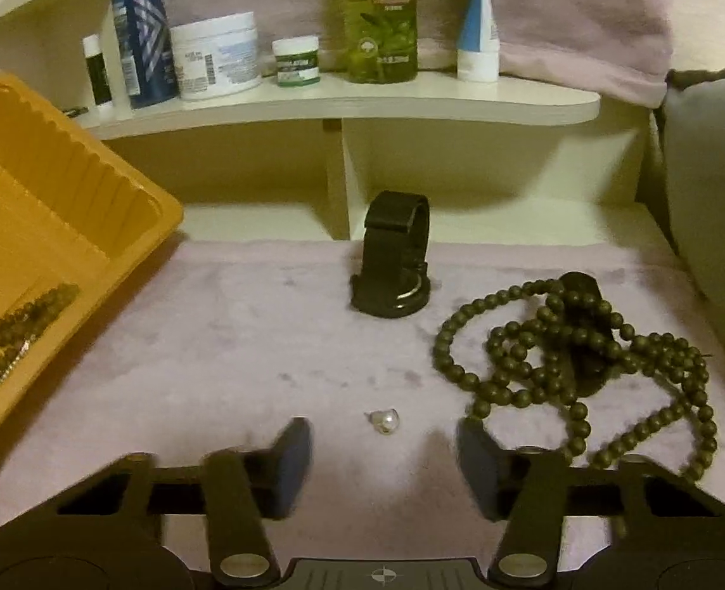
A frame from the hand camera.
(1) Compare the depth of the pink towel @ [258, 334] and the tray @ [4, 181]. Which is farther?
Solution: The tray
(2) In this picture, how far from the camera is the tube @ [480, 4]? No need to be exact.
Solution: 242 mm
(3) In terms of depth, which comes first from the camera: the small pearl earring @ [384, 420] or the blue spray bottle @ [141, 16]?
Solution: The small pearl earring
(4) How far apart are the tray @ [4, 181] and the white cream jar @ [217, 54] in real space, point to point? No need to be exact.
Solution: 192 mm
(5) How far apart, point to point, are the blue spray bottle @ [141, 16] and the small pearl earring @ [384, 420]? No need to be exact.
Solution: 317 mm
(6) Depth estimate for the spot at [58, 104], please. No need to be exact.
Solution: 387 mm
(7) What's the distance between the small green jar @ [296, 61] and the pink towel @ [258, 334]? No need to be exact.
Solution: 180 mm
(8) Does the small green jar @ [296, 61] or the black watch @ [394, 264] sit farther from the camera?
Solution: The small green jar
